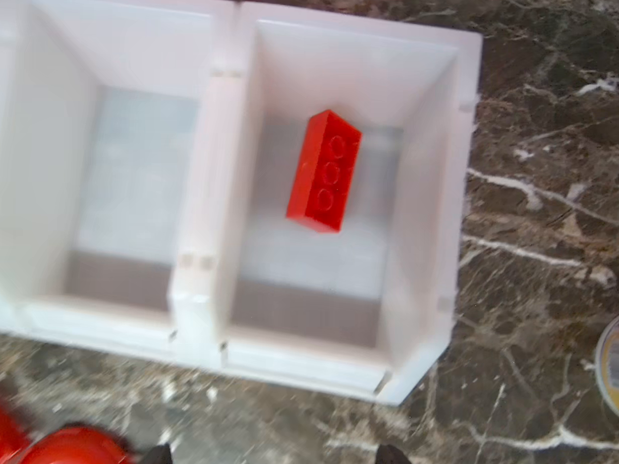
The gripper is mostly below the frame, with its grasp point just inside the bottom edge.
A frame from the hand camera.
Would moving the gripper 300mm in its pointing direction leave it still before the red brick @ (323, 170)? nope
Looking at the image, how far left or right of the fingertips is the red brick @ (323, 170) in millimeters? 31 to the right
How big a vertical shift, in the tool frame, aims the gripper at the red brick @ (323, 170) in millimeters? 44 up
